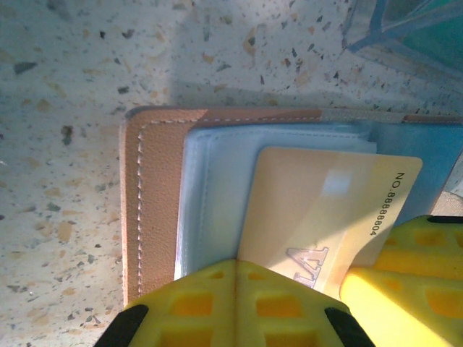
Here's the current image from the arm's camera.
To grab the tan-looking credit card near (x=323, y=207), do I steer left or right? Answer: The tan-looking credit card near (x=323, y=207)? right.
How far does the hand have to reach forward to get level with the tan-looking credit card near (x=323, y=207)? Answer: About 8 mm, forward only.
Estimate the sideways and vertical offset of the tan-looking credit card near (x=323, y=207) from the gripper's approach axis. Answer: Move the gripper 28 mm right and 22 mm up.
